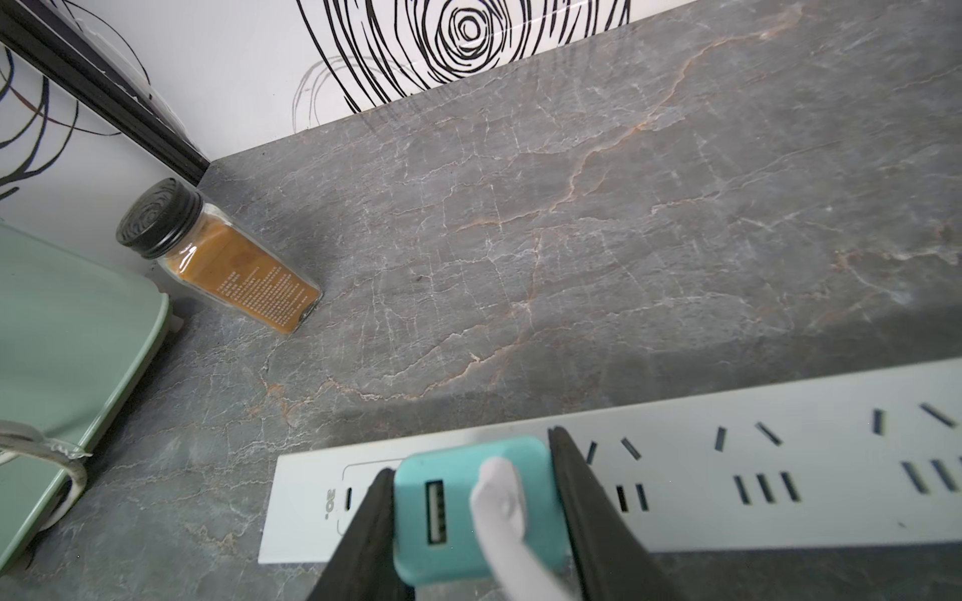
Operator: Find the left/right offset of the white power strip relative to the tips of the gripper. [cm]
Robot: 10.8 centimeters right to line up with the white power strip.
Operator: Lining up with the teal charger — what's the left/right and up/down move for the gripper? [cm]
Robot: I'd say 0.9 centimeters left and 2.3 centimeters up.
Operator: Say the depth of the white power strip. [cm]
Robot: It's 10.4 centimeters away.
